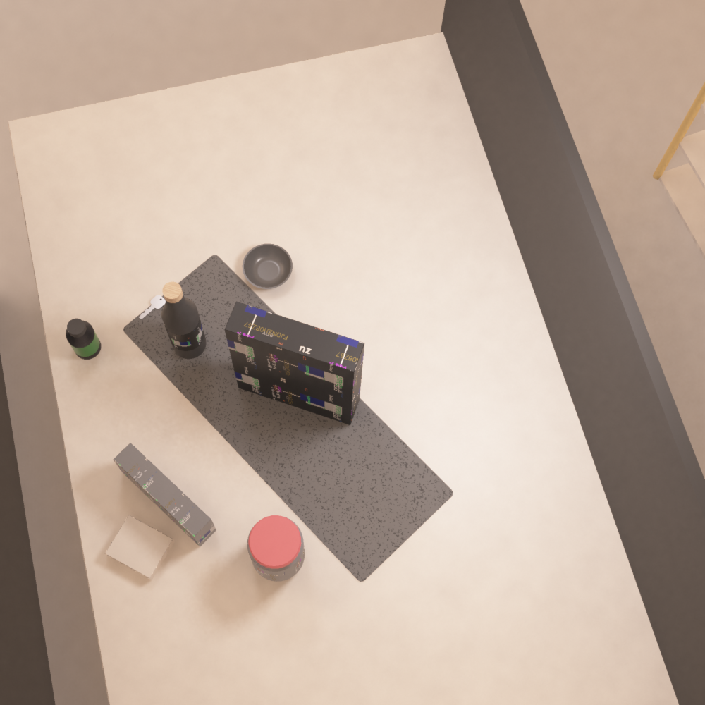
When you look at this picture and think about how far things are from the camera, which would you say is nearer, the jar at 276,548 or the key at 154,305?
Going with the jar.
Depth of the bottle at 82,339 from the viewer? Use metres.
Maybe 1.82 m.
Can you estimate how far the key at 154,305 is from the bottle at 82,339? Use metres.
The distance is about 0.16 m.
What's the camera depth reading for pixel 326,407? Use metres.
Depth: 1.81 m.
From this vantage point, how far off is the box at 139,547? Use metres.
I'd estimate 1.75 m.
From where this photo was taken, how far away is pixel 80,435? Use metres.
Pixel 80,435 sits about 1.84 m away.
Please report the distance between the lens and pixel 524,213. Use metres.
1.91 m.
Looking at this photo, what's the depth of pixel 143,476? Use metres.
About 1.73 m from the camera.
